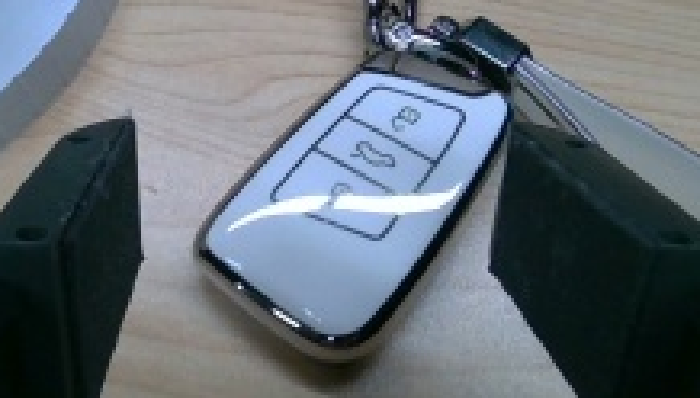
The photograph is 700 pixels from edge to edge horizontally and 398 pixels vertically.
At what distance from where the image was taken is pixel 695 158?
14.6cm

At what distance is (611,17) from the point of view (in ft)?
0.59

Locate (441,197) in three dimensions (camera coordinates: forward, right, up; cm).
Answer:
(13.6, 1.7, 0.1)

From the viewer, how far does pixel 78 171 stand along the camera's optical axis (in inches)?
3.07

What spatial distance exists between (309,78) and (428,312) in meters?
0.06

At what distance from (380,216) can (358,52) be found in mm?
54

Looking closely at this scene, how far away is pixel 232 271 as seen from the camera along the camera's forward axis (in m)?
0.13

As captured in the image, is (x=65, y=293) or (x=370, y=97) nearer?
(x=65, y=293)

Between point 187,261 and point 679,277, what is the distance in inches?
3.85

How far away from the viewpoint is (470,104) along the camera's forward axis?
14.5 centimetres

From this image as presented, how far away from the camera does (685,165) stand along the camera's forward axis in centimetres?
14.5

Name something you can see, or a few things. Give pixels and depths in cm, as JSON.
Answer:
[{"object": "white car key fob", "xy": [358, 203], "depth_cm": 13.4}]

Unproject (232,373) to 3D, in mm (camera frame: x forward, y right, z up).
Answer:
(136, -23, -34)

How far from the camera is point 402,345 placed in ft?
0.46

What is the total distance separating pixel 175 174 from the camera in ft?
0.50

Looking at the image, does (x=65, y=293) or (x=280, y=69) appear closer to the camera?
(x=65, y=293)

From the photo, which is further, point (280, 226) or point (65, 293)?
point (280, 226)

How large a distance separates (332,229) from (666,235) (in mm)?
68
